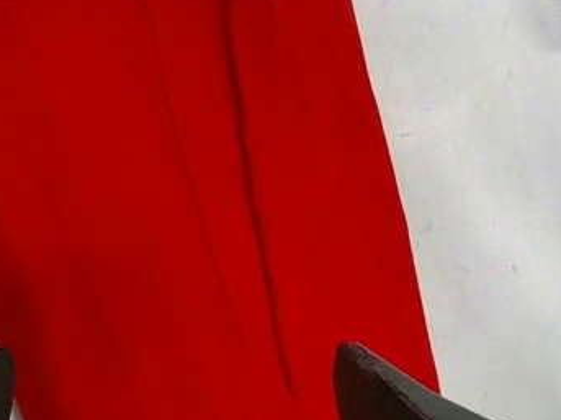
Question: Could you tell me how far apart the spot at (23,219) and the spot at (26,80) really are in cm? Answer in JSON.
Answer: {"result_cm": 5}

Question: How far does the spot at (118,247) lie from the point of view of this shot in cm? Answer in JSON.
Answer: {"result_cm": 24}

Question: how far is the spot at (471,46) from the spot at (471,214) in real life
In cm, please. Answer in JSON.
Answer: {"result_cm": 12}

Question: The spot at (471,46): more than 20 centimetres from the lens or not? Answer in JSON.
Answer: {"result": true}

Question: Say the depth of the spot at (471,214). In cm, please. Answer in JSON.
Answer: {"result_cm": 44}

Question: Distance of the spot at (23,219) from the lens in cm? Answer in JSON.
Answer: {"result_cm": 22}

